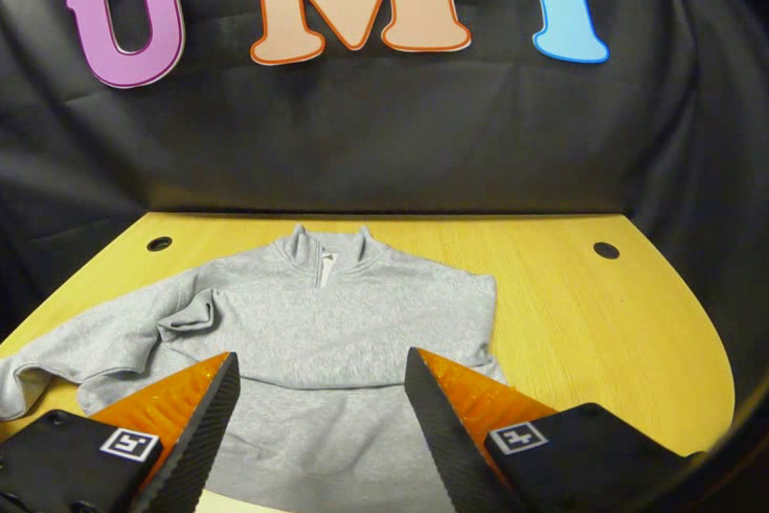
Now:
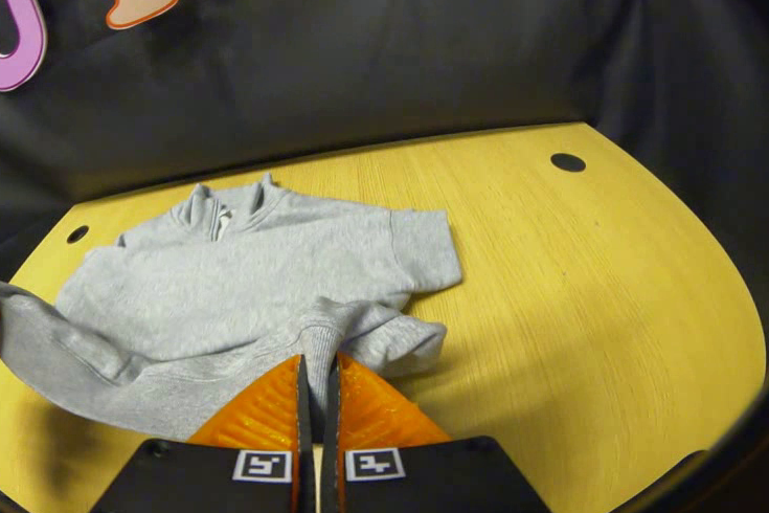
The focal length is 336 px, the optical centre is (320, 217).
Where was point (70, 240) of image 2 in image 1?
[151, 247]
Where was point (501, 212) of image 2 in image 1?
[552, 287]
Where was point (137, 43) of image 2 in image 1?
[270, 78]
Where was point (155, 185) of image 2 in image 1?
[244, 212]
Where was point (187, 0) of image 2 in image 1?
[328, 52]
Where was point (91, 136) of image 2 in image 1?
[194, 153]
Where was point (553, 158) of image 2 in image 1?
[596, 246]
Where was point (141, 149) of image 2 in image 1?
[244, 177]
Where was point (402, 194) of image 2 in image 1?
[478, 262]
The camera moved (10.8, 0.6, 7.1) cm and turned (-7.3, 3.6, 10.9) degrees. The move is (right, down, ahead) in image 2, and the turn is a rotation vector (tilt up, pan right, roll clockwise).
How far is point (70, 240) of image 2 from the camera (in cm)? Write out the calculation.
Same point in image 1: (151, 247)
Lens distortion: too large to triangulate
Depth by eye ~ 49.4 cm
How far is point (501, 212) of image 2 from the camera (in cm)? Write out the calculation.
Same point in image 1: (552, 287)
Lens distortion: too large to triangulate
Depth by eye ~ 33.4 cm
